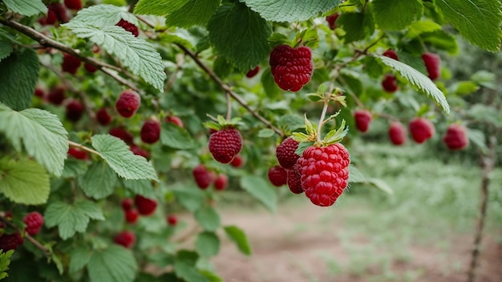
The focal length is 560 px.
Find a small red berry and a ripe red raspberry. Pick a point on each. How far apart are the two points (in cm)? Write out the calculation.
Small red berry: pixel (291, 67), depth ≈ 24.3 cm
Ripe red raspberry: pixel (324, 173), depth ≈ 20.9 cm
Gap across the image ≈ 4.5 cm
Depth gap = 24.3 - 20.9 = 3.4 cm
Distance = √(gap across the image² + depth gap²) = √(4.5² + 3.4²) = 5.6 cm
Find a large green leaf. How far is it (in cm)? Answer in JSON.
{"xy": [125, 50], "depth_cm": 21.8}
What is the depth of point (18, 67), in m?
0.262
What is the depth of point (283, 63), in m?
0.247
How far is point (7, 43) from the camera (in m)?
0.245
